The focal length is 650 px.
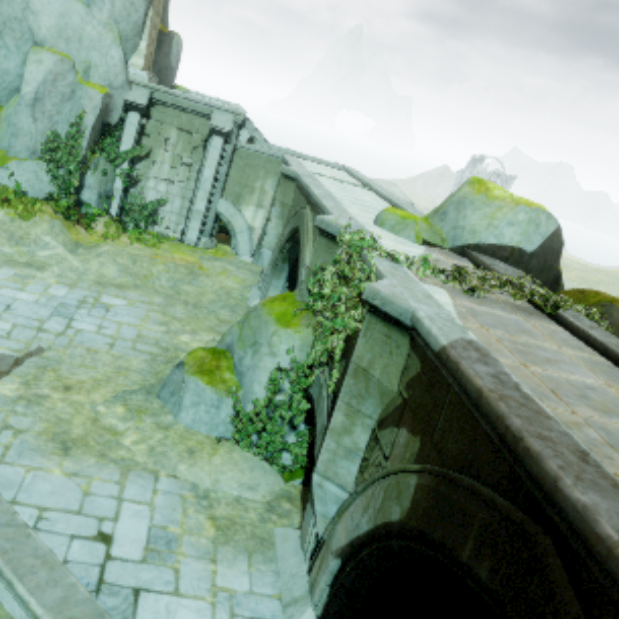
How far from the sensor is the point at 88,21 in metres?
23.7

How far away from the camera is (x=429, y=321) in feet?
27.2

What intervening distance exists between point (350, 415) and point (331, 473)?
3.26 feet

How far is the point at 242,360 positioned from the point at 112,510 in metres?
3.97

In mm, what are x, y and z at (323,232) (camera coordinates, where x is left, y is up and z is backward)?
(-302, 1747, -14100)

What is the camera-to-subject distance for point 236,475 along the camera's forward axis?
1286cm

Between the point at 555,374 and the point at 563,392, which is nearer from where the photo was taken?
the point at 563,392

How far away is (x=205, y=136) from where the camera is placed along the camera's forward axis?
2676 cm

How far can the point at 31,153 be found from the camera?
2369cm

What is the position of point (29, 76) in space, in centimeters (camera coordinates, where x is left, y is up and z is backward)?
(1014, 851, -2273)

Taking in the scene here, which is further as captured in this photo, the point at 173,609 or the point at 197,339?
the point at 197,339

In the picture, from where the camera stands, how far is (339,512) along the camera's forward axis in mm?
9799

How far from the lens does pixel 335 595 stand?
31.7 ft

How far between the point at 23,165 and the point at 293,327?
1577 centimetres

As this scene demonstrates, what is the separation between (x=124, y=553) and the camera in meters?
10.3

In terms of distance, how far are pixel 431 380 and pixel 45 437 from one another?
787 centimetres

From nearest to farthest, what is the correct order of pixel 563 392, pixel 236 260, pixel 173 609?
pixel 563 392, pixel 173 609, pixel 236 260

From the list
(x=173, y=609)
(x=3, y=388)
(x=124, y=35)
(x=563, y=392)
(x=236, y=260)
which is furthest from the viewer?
(x=236, y=260)

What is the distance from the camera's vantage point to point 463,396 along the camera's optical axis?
6.99m

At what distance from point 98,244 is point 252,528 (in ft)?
50.2

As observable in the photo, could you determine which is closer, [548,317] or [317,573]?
[317,573]

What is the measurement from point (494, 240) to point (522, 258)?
851 mm

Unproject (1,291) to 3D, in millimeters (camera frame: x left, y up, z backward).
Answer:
(8517, 586, -17919)
